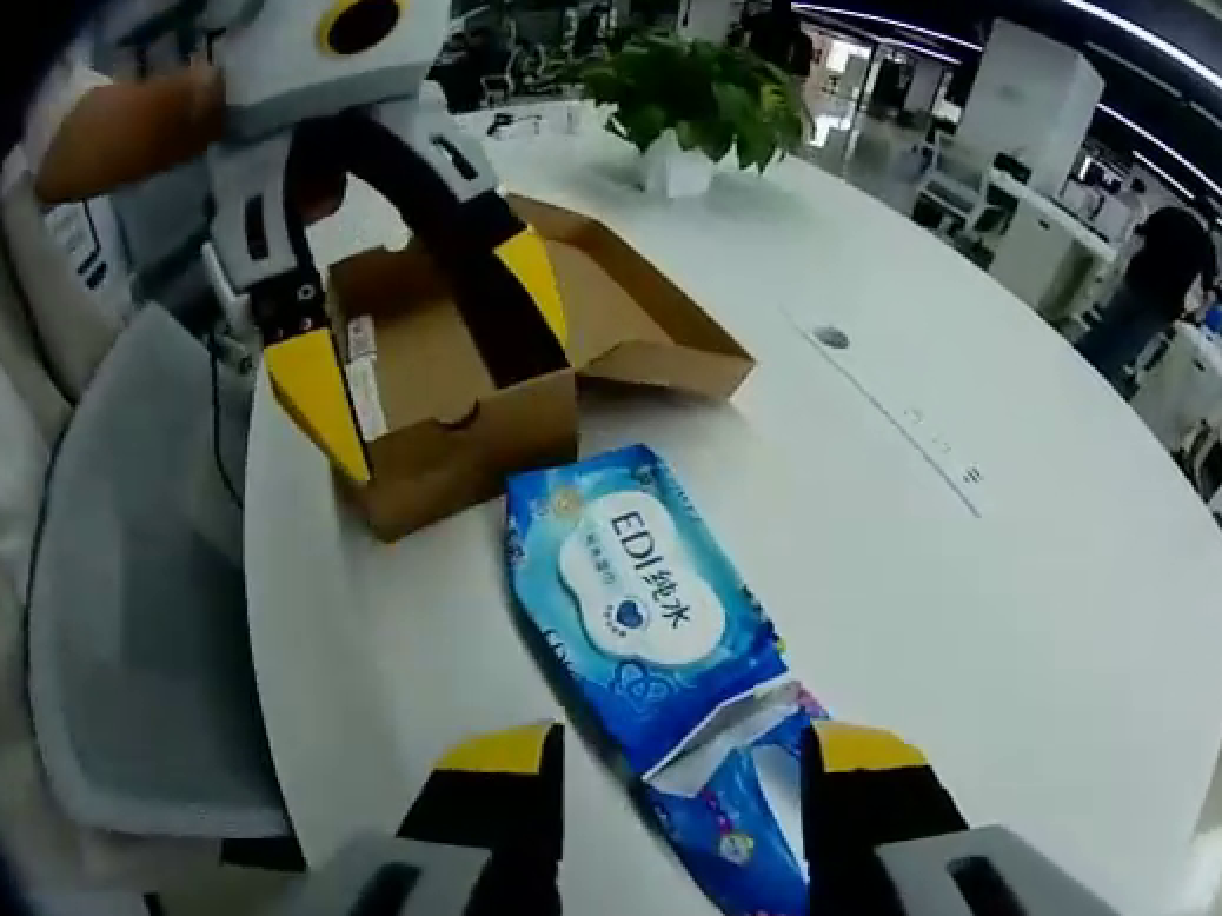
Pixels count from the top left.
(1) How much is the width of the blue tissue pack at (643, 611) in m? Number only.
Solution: 0.111
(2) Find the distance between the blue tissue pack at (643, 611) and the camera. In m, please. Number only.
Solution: 0.261
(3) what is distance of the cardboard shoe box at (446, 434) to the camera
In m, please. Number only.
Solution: 0.265
